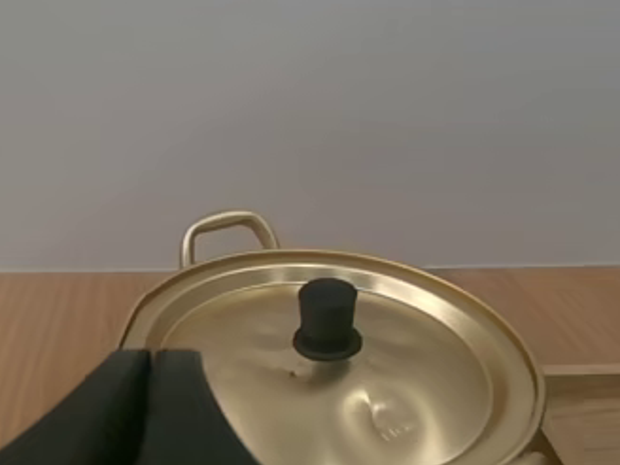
**Question:** Between the surface at column 575, row 377 and the surface at column 114, row 74, how far is it (millimeters)? Just the number.
**Answer:** 304

**Question:** If you measured from the camera, how much farther would the surface at column 501, row 120 be than the surface at column 212, row 339 (millimeters)? Just the number.
**Answer:** 182

**Question:** Say which is more distant from the camera: the surface at column 163, row 25 or the surface at column 475, row 301.
**Answer:** surface at column 163, row 25

**Question:** please estimate depth for the surface at column 301, row 8
I need it in millimeters. Just the number.
**Answer:** 432

